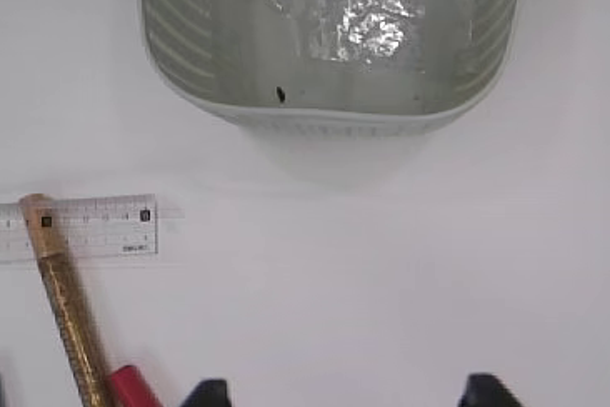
Horizontal alignment with the basket seen at (220, 44) requires moving which way, left or right?
[A] right
[B] left
[B]
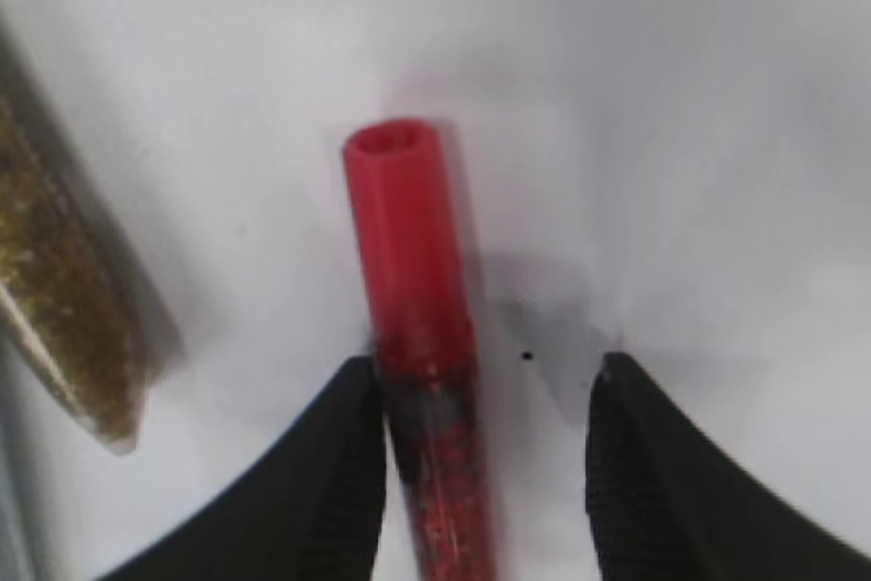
Horizontal alignment with the gold colored glue pen seen at (51, 291) requires moving which way, left or right?
[A] left
[B] right
[A]
